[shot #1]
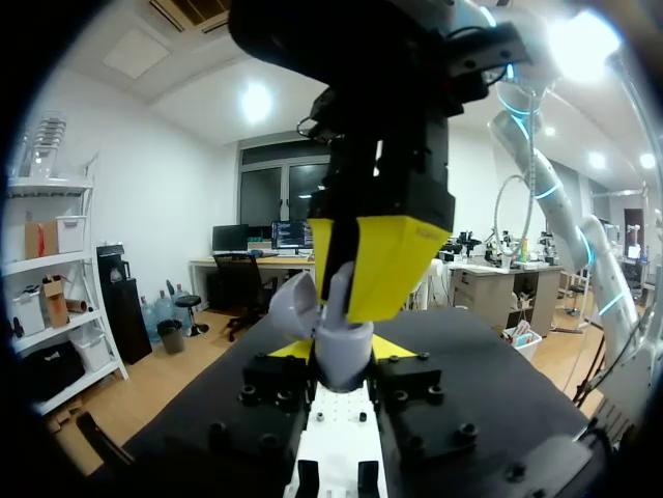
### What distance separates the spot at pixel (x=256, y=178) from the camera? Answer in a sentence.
It's roughly 10.2 feet from the lens.

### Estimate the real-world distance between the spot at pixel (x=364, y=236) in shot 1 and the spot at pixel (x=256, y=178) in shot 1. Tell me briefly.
Close to 11.6 feet.

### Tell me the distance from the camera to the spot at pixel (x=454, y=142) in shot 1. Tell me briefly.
Approximately 8.1 feet.

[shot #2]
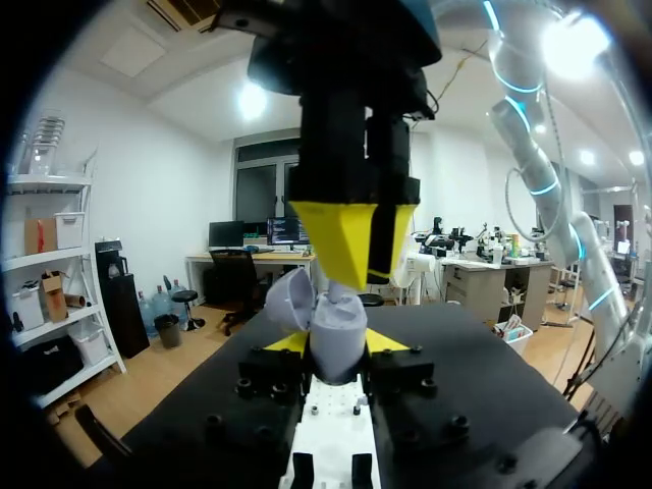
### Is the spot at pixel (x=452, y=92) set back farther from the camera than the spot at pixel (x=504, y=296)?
yes

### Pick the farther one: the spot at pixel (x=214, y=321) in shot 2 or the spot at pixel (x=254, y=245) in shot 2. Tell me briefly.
Probably the spot at pixel (x=254, y=245) in shot 2.

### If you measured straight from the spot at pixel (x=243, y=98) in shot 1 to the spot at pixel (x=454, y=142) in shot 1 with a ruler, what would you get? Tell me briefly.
About 9.0 feet, straight-line.

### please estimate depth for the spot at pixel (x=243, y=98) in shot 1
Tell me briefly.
Estimated at 5.7 feet.

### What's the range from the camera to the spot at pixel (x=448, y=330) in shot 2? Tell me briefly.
Looks like 1.6 feet.

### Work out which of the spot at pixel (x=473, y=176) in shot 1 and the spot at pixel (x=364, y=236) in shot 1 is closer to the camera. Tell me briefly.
the spot at pixel (x=364, y=236) in shot 1

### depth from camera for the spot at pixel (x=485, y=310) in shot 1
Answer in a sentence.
It's about 4.1 feet away.

